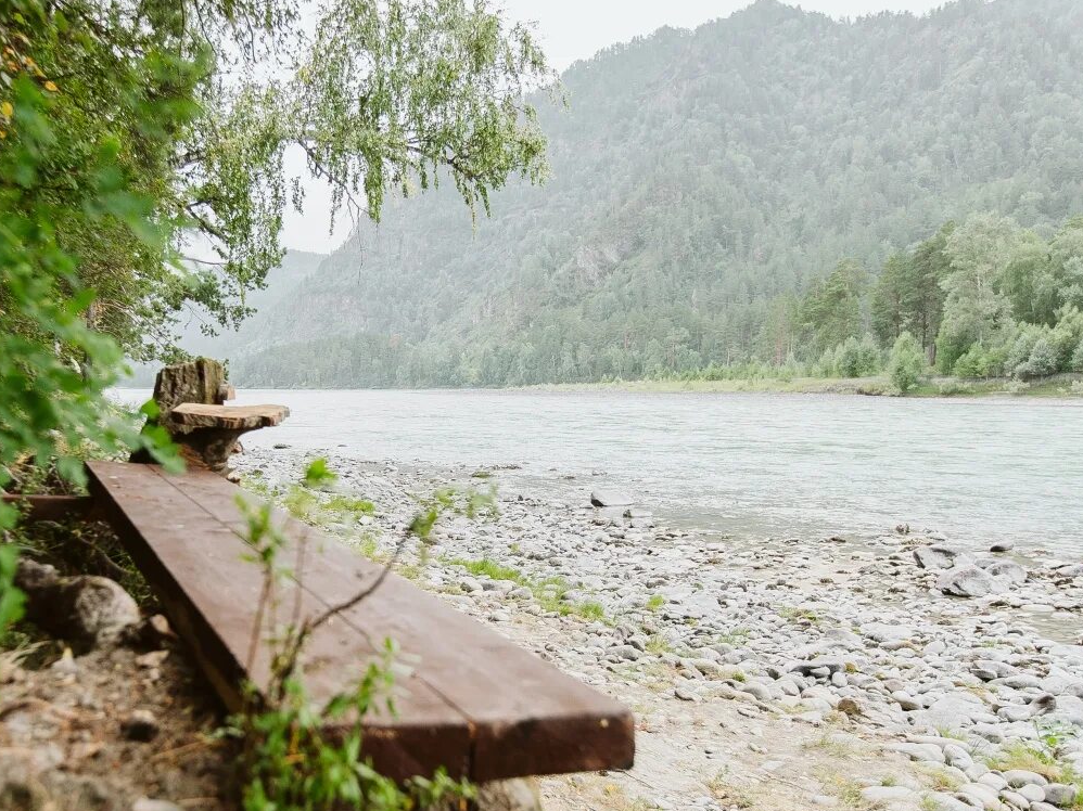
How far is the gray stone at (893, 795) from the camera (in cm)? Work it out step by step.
Edges: (860, 797), (917, 792)
Physical span ≈ 30.5 cm
Span in the image = sqrt((917 - 860)^2 + (797 - 792)^2) = 57 px
Focal length ≈ 800 px
Depth = focal length * physical span / span in the image = 800 * 30.5 / 57 = 428.1 cm
